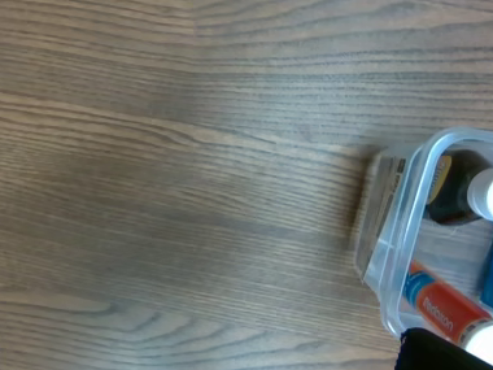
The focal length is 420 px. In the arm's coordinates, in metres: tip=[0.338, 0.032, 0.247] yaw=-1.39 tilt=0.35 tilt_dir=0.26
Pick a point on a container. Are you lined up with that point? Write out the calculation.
Container: pixel (398, 238)
Going straight down, the gripper lands at: (203, 202)
Offset right in the image: about 0.116 m
Offset up in the image: about -0.008 m
Image right, in the arm's axes = (cos(yaw), sin(yaw)) = (cos(-1.39), sin(-1.39)) = (0.180, -0.984)
Image up, in the arm's axes = (-sin(yaw), cos(yaw)) = (0.984, 0.180)
Move = offset right * image right + offset up * image up = 0.116 * (0.180, -0.984) + (-0.008) * (0.984, 0.180) = (0.013, -0.116) m
Goal = tip + move = (0.338, 0.032) + (0.013, -0.116) = (0.351, -0.084) m
Length of the move = sqrt(0.013^2 + (-0.116)^2) = 0.117 m
Lined up (within 0.02 m)? 0.117 >= 0.02, so no
